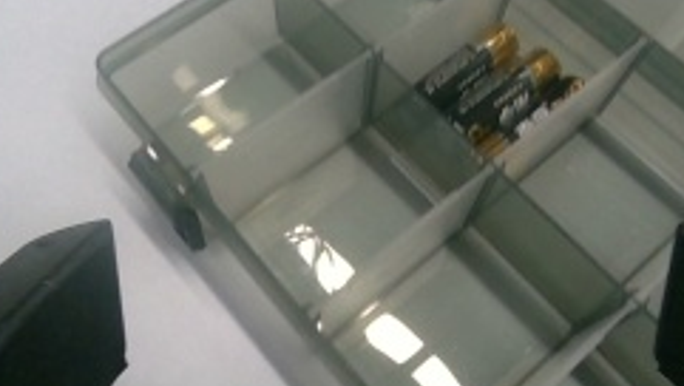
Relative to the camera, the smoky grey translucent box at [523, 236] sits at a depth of 7 inches.
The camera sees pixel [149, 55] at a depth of 7 inches.
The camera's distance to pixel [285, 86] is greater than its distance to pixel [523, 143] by 2 inches.
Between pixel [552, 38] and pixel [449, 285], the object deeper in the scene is pixel [552, 38].
